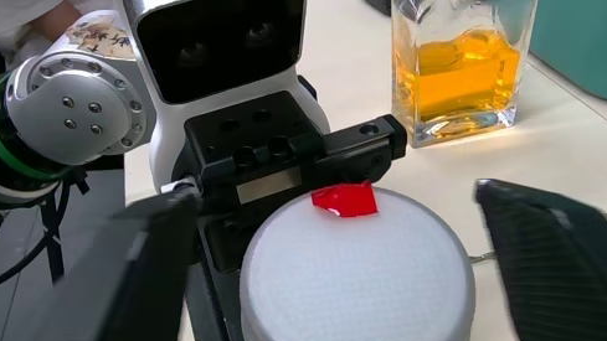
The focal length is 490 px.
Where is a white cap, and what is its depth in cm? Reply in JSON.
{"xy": [359, 304], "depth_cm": 8.4}
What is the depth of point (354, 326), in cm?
8.1
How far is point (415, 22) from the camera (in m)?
0.341
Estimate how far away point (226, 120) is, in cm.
14.2
